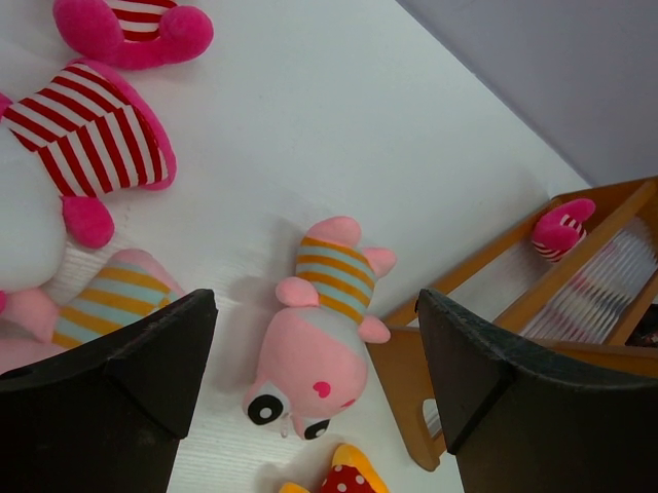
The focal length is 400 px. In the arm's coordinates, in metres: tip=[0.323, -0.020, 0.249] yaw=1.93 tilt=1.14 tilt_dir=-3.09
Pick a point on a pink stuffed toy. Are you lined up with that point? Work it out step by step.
Pink stuffed toy: pixel (312, 375)
Going straight down, the gripper lands at: (170, 307)
Offset right in the picture ≈ 0.095 m
Offset up in the picture ≈ -0.055 m
Picture right, in the arm's axes = (cos(yaw), sin(yaw)) = (cos(1.93), sin(1.93)) = (-0.352, 0.936)
Picture up, in the arm's axes = (-sin(yaw), cos(yaw)) = (-0.936, -0.352)
Move = offset right × picture right + offset up × picture up = 0.095 × (-0.352, 0.936) + (-0.055) × (-0.936, -0.352) = (0.018, 0.108) m
New position = tip + move = (0.323, -0.020) + (0.018, 0.108) = (0.341, 0.088) m
Distance to move = √(0.018² + 0.108²) = 0.109 m
Lined up (within 0.02 m)? 0.109 ≥ 0.02, so no
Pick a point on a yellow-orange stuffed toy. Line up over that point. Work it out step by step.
Yellow-orange stuffed toy: pixel (353, 475)
Going straight down, the gripper lands at: (170, 307)
Offset right in the picture ≈ 0.170 m
Offset up in the picture ≈ -0.160 m
Picture right, in the arm's axes = (cos(yaw), sin(yaw)) = (cos(1.93), sin(1.93)) = (-0.352, 0.936)
Picture up, in the arm's axes = (-sin(yaw), cos(yaw)) = (-0.936, -0.352)
Move = offset right × picture right + offset up × picture up = 0.170 × (-0.352, 0.936) + (-0.160) × (-0.936, -0.352) = (0.090, 0.215) m
New position = tip + move = (0.323, -0.020) + (0.090, 0.215) = (0.413, 0.195) m
Distance to move = √(0.090² + 0.215²) = 0.233 m
Lined up to begin with (within 0.02 m)? 0.233 ≥ 0.02, so no
